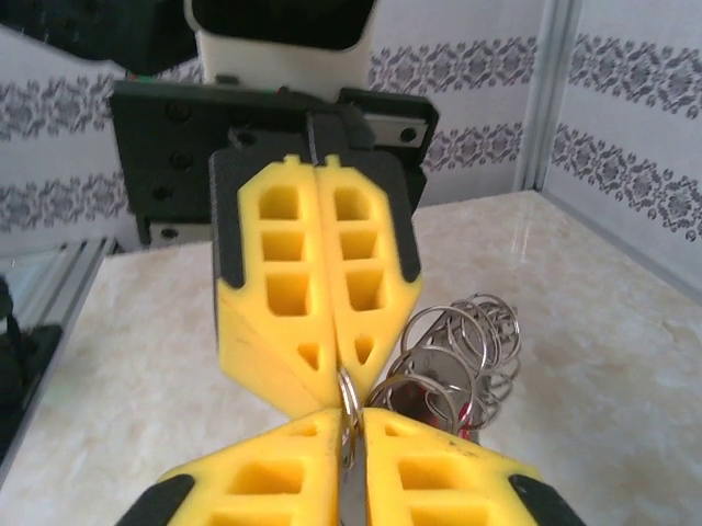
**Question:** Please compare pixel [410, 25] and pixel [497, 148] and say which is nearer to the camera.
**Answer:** pixel [410, 25]

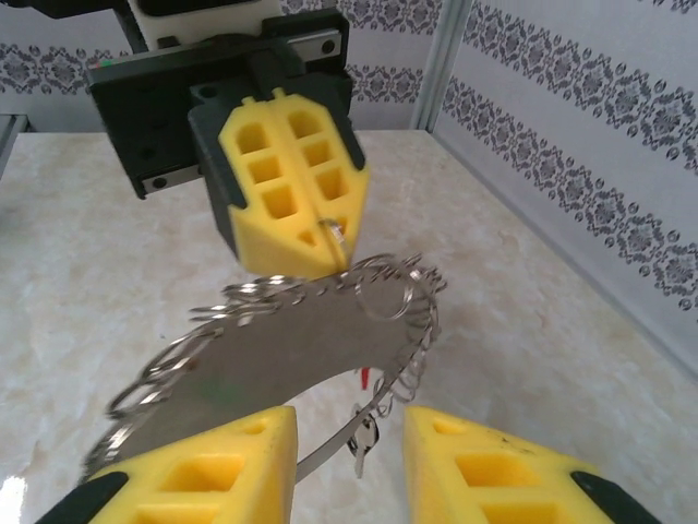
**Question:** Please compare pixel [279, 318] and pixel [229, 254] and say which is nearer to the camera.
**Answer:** pixel [279, 318]

